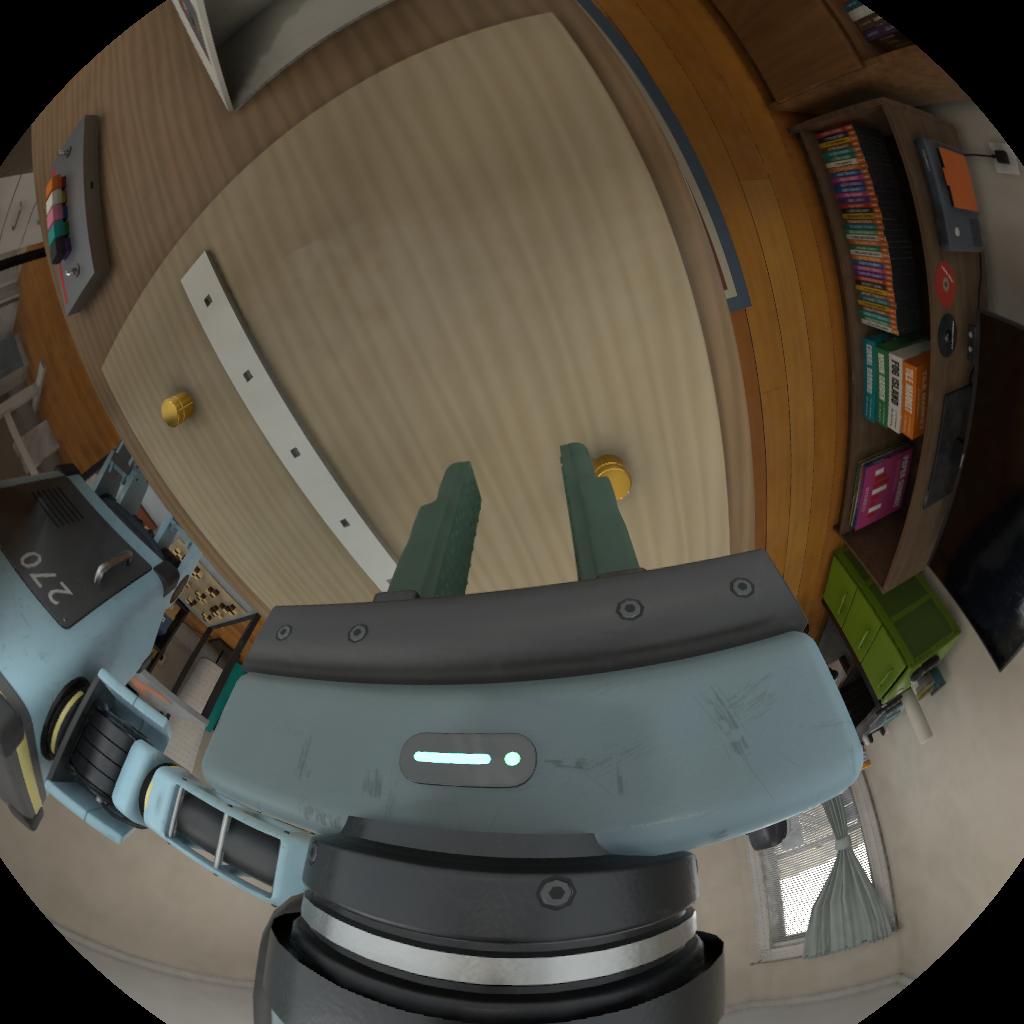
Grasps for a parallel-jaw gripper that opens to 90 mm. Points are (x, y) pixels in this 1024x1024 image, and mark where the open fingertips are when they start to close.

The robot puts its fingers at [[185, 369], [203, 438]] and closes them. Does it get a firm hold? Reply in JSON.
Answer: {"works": false, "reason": "slips"}

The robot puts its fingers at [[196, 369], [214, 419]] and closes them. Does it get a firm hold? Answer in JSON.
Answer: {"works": false, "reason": "misses"}

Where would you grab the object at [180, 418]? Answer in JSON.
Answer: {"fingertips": [[172, 380], [192, 431]]}

